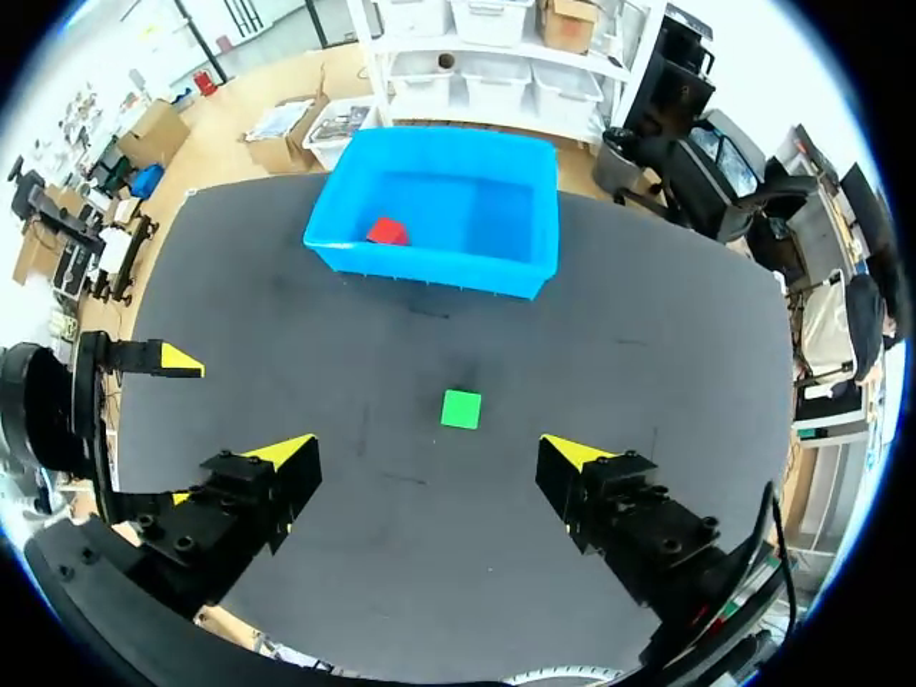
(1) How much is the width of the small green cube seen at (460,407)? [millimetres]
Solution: 29
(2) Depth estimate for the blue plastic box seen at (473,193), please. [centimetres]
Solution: 32.5
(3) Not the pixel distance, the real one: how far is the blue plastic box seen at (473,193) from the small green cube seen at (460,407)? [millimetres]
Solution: 239
